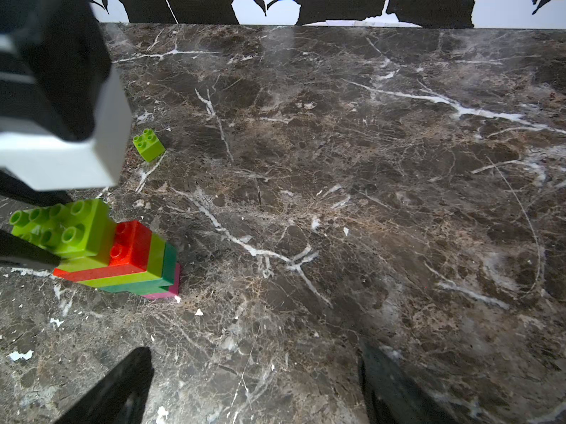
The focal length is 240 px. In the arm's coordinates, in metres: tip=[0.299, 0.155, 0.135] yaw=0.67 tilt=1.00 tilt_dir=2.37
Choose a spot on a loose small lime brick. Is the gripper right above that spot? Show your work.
Loose small lime brick: pixel (149, 144)
Where the gripper would land: (284, 362)
Error right in the picture: about -0.170 m
Error up in the picture: about 0.244 m
Picture right, in the arm's axes = (cos(yaw), sin(yaw)) = (cos(0.67), sin(0.67)) = (0.784, 0.621)
Picture up, in the arm's axes = (-sin(yaw), cos(yaw)) = (-0.621, 0.784)
Move = error right * picture right + error up * picture up = -0.170 * (0.784, 0.621) + 0.244 * (-0.621, 0.784) = (-0.285, 0.086) m
New position = tip + move = (0.299, 0.155) + (-0.285, 0.086) = (0.014, 0.241) m
Distance to move = sqrt((-0.285)^2 + 0.086^2) = 0.298 m
Lined up (within 0.02 m)? 0.298 >= 0.02, so no
